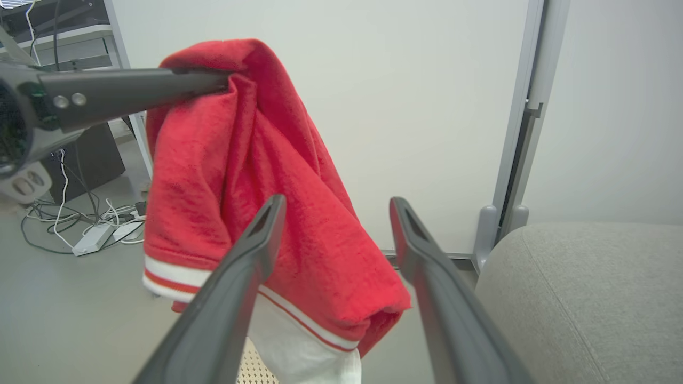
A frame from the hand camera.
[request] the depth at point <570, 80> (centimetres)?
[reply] approx. 52.8 centimetres
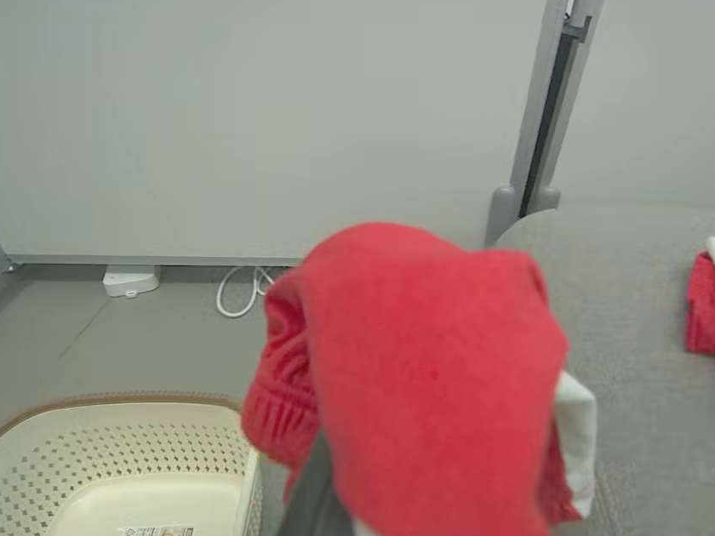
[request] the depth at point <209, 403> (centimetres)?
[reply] approx. 48.4 centimetres
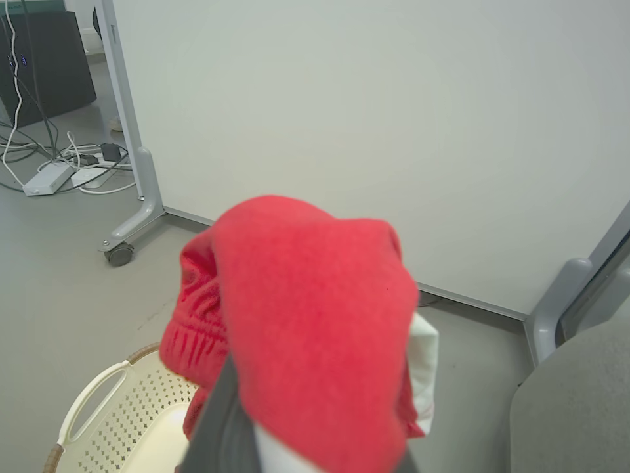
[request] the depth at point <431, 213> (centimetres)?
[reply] approx. 61.1 centimetres
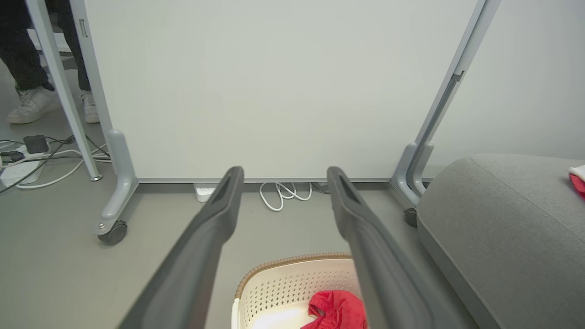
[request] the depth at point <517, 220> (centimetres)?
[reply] approx. 40.5 centimetres
